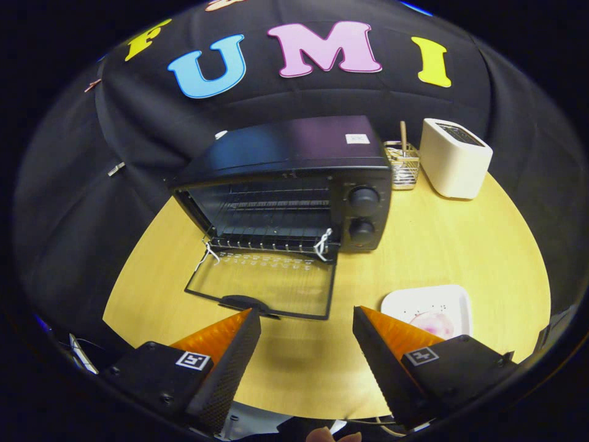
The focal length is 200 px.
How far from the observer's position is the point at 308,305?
0.30m

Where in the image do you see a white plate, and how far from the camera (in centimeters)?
(431, 306), 23.4 centimeters

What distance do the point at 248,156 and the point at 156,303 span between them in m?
0.43

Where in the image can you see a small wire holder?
(402, 163)

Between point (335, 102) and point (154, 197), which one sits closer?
point (335, 102)

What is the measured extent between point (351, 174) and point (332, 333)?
10.27 inches

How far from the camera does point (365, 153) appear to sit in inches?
8.88

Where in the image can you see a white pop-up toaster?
[454,158]

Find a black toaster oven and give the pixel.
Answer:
(302,184)

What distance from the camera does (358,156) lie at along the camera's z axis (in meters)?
0.22

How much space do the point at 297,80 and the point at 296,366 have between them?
893mm

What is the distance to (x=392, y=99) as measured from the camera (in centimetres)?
55.2

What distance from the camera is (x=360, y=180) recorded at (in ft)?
0.72

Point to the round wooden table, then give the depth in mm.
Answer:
[461, 245], 289 mm

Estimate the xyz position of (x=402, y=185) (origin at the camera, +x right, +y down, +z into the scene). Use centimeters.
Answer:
(25.7, -10.0, 42.6)

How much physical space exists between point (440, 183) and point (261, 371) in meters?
0.57

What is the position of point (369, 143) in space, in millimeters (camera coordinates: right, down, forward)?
(102, -125, 246)

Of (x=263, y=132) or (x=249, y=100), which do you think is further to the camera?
(x=249, y=100)

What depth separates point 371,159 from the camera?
0.21 m

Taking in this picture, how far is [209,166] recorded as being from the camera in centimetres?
29.8

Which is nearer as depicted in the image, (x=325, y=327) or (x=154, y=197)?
(x=325, y=327)

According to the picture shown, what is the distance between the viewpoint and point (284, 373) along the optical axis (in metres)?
0.22

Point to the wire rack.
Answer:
(272, 218)
